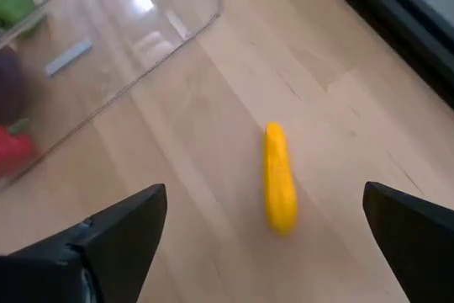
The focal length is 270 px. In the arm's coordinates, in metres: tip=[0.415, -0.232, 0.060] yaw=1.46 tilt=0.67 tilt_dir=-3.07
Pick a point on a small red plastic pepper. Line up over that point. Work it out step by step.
Small red plastic pepper: pixel (2, 147)
Going straight down, the gripper lands at: (265, 209)
Error right in the image ~ -0.160 m
Error up in the image ~ 0.038 m
Image right, in the arm's axes = (cos(yaw), sin(yaw)) = (cos(1.46), sin(1.46)) = (0.111, 0.994)
Image up, in the arm's axes = (-sin(yaw), cos(yaw)) = (-0.994, 0.111)
Move = error right * image right + error up * image up = -0.160 * (0.111, 0.994) + 0.038 * (-0.994, 0.111) = (-0.056, -0.155) m
New position = tip + move = (0.415, -0.232) + (-0.056, -0.155) = (0.359, -0.387) m
Length of the move = sqrt((-0.056)**2 + (-0.155)**2) = 0.165 m
Lined up before the move (within 0.02 m)? 0.165 >= 0.02, so no
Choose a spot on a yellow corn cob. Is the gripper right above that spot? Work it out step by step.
Yellow corn cob: pixel (280, 190)
Going straight down, the gripper lands at: (265, 209)
Error right in the image ~ 0.009 m
Error up in the image ~ 0.010 m
Image right, in the arm's axes = (cos(yaw), sin(yaw)) = (cos(1.46), sin(1.46)) = (0.111, 0.994)
Image up, in the arm's axes = (-sin(yaw), cos(yaw)) = (-0.994, 0.111)
Move = error right * image right + error up * image up = 0.009 * (0.111, 0.994) + 0.010 * (-0.994, 0.111) = (-0.009, 0.010) m
New position = tip + move = (0.415, -0.232) + (-0.009, 0.010) = (0.406, -0.222) m
Length of the move = sqrt((-0.009)**2 + 0.010**2) = 0.013 m
Lined up (within 0.02 m)? 0.013 < 0.02, so yes
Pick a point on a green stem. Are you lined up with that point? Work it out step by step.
Green stem: pixel (16, 129)
Going straight down, the gripper lands at: (265, 209)
Error right in the image ~ -0.167 m
Error up in the image ~ 0.056 m
Image right, in the arm's axes = (cos(yaw), sin(yaw)) = (cos(1.46), sin(1.46)) = (0.111, 0.994)
Image up, in the arm's axes = (-sin(yaw), cos(yaw)) = (-0.994, 0.111)
Move = error right * image right + error up * image up = -0.167 * (0.111, 0.994) + 0.056 * (-0.994, 0.111) = (-0.074, -0.160) m
New position = tip + move = (0.415, -0.232) + (-0.074, -0.160) = (0.341, -0.392) m
Length of the move = sqrt((-0.074)**2 + (-0.160)**2) = 0.176 m
Lined up (within 0.02 m)? 0.176 >= 0.02, so no
